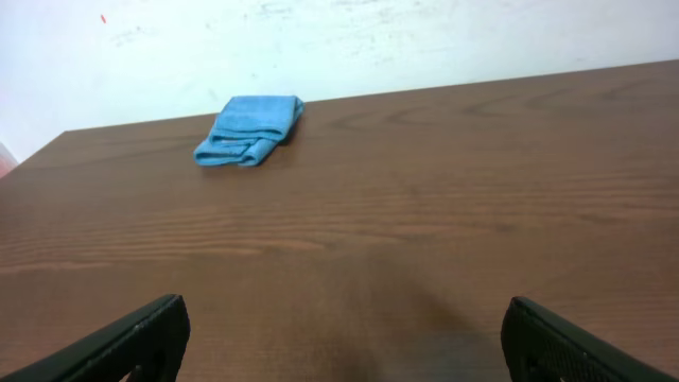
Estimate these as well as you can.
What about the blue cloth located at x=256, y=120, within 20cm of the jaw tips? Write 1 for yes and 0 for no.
0
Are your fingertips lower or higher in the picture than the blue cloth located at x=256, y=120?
lower
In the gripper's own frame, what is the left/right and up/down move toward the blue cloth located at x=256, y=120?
12.2cm left, 5.2cm down
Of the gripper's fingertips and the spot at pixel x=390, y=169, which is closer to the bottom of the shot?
the gripper's fingertips
